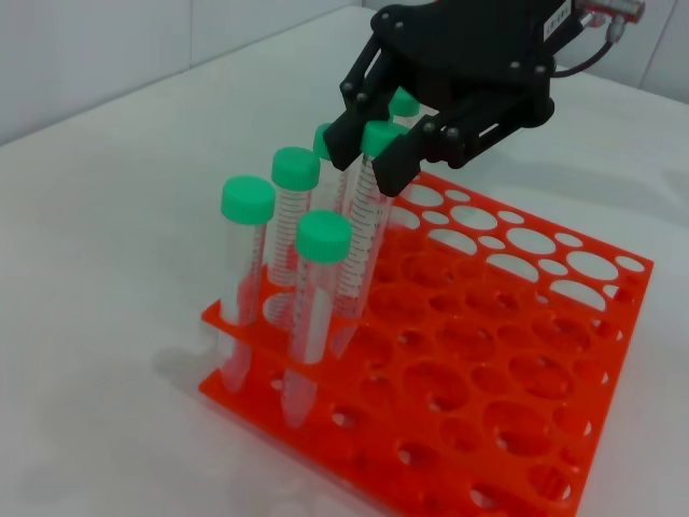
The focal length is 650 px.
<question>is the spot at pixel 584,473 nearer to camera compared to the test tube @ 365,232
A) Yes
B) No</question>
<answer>A) Yes</answer>
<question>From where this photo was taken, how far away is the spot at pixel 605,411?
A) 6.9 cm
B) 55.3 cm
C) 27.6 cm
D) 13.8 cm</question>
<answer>C) 27.6 cm</answer>
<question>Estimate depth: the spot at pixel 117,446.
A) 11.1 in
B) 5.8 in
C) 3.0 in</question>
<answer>A) 11.1 in</answer>
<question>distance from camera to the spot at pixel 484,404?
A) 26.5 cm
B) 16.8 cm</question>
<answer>A) 26.5 cm</answer>
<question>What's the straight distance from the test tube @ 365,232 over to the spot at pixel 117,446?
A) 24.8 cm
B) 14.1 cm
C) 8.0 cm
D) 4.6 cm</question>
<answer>B) 14.1 cm</answer>
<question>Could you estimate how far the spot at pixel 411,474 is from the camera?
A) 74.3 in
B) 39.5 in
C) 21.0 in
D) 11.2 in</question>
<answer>D) 11.2 in</answer>
